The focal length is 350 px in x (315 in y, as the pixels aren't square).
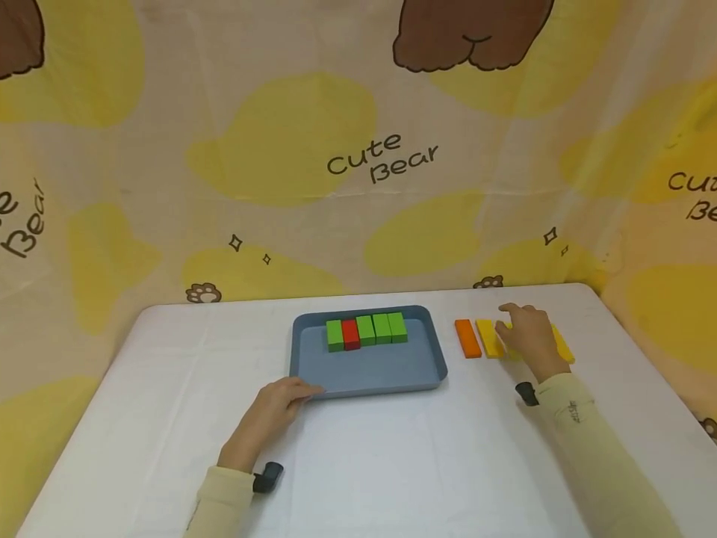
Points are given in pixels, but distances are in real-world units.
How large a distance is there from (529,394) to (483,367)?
0.384 ft

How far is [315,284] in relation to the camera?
795 mm

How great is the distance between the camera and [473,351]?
26.20 inches

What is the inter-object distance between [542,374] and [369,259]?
0.39 metres

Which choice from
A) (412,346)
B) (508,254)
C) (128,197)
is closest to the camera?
(128,197)

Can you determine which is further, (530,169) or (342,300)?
(342,300)

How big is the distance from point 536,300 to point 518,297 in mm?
39

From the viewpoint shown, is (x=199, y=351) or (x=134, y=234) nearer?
(x=134, y=234)

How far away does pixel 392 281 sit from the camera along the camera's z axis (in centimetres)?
79.8

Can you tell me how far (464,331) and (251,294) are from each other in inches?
18.50

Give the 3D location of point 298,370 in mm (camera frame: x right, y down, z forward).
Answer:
(-111, 208, 654)

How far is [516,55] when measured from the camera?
48.1 centimetres

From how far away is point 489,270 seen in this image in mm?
776

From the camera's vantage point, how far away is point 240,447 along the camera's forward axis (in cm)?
47.3

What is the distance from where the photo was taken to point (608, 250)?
29.27 inches

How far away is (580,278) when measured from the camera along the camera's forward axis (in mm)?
813

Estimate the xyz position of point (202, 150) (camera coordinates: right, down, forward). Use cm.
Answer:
(-24.1, -20.4, 54.9)

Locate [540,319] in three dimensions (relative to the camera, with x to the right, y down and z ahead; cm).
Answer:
(30.2, 9.3, 58.0)

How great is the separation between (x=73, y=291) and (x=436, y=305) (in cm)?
67.2

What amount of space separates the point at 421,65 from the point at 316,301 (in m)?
0.54

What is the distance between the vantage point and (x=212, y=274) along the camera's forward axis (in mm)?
741

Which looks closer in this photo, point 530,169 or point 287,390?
point 287,390

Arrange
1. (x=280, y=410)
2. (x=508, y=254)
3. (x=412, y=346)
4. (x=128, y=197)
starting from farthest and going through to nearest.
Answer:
(x=508, y=254) → (x=412, y=346) → (x=128, y=197) → (x=280, y=410)
